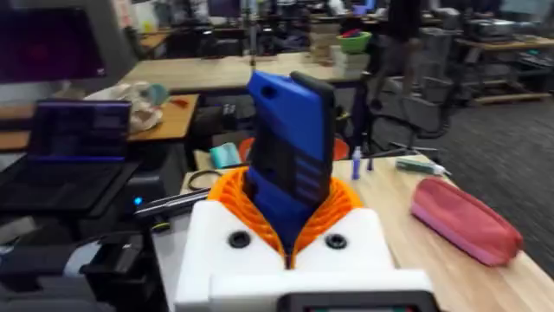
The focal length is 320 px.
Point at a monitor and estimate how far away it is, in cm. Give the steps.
Location: (80, 129)
Edges: (32, 129), (127, 131)
Size in pixels = √((127 - 32)² + (131 - 129)²) = 95 px
Actual size ≈ 29.7 cm
Distance from the camera = focal length · actual size / size in pixels = 320 · 29.7 / 95 = 100.0 cm
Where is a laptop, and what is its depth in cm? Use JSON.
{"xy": [58, 180], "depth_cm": 86.1}
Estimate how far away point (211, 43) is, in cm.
271.4
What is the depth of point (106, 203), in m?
0.804
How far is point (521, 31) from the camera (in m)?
3.044
